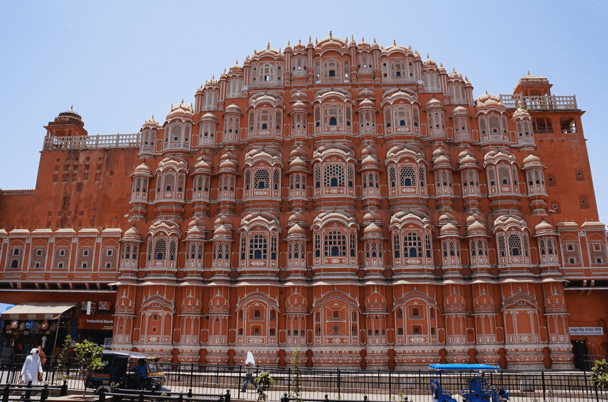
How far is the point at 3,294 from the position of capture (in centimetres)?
3716

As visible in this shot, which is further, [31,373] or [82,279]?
[82,279]

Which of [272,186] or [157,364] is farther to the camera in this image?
[272,186]

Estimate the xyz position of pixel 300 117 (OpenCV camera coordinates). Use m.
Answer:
(-0.24, -6.07, 36.91)

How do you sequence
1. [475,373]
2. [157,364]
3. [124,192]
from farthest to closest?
[124,192], [475,373], [157,364]

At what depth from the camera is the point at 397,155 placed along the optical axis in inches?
1363

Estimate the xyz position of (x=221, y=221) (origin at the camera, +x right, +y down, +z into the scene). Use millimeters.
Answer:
(-5608, 1407, 34219)

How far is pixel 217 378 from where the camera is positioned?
2519 cm

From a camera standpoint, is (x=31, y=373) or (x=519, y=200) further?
(x=519, y=200)

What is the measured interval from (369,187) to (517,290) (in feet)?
37.3

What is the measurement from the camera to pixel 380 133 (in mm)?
36812

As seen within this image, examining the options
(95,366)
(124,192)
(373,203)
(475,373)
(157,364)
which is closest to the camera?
(95,366)

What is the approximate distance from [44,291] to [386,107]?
92.2 ft

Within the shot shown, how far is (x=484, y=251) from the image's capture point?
106 ft

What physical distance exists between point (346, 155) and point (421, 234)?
728 cm

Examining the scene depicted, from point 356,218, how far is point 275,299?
753 centimetres

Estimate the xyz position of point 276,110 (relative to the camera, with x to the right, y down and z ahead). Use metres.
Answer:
(-1.99, -6.69, 37.22)

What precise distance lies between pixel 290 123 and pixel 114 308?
18369mm

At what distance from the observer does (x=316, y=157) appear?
34.8 m

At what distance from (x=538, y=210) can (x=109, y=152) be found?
35.0m

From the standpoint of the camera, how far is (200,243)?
34.0m

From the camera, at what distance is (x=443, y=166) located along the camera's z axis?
113 ft

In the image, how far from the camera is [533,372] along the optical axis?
2958cm
